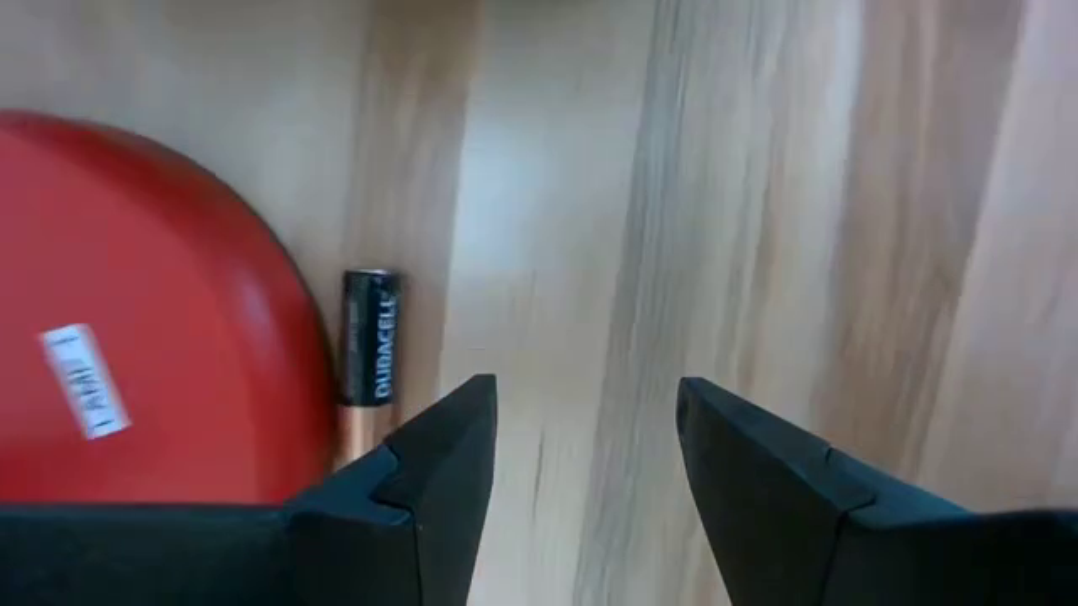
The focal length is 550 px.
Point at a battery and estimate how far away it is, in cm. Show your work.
Pixel: (373, 285)
Opposite edges: (367, 406), (372, 270)
Size in pixels = sqrt((372 - 367)^2 + (406 - 270)^2) = 136 px
Actual size: about 3.7 cm
Depth = focal length * actual size / size in pixels = 550 * 3.7 / 136 = 15.0 cm
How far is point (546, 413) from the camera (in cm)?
15.3
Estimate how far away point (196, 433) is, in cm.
12.8
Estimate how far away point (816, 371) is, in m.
0.15
